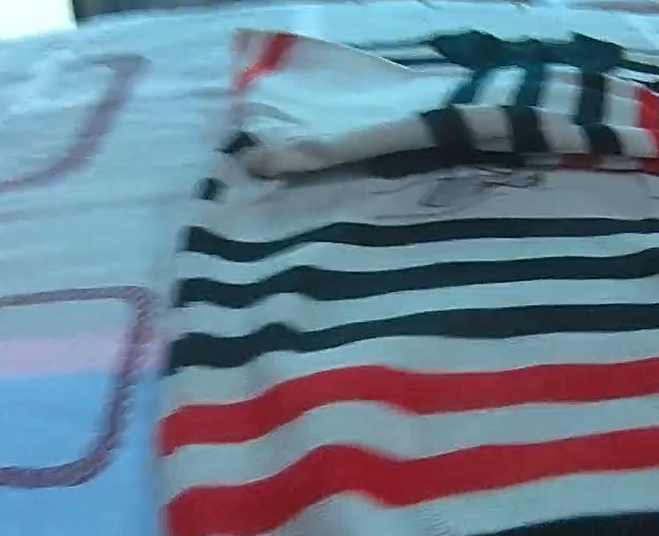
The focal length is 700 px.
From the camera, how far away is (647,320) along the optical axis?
0.243 metres

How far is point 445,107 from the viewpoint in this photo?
0.330 m

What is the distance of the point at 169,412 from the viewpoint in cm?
21.1

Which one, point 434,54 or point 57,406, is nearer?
point 57,406

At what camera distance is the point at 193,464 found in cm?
19.1

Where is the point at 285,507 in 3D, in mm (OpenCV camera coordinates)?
(-12, 63, 176)

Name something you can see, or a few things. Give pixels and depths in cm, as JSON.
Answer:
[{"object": "striped sweater", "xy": [595, 347], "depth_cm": 23.0}]

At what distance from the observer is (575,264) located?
0.895 feet

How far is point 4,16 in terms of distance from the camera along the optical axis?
3.243 metres

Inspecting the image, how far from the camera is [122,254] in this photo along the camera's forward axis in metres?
0.302

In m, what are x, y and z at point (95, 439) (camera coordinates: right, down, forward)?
(-0.076, 0.052, 0.210)

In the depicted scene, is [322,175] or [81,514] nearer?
[81,514]

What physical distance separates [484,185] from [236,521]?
213 millimetres

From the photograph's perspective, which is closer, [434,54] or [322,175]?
[322,175]

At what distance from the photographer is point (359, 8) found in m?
0.637

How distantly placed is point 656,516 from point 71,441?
180 mm

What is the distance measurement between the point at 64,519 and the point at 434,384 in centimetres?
12.1

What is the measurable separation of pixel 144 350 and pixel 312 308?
6.3 centimetres
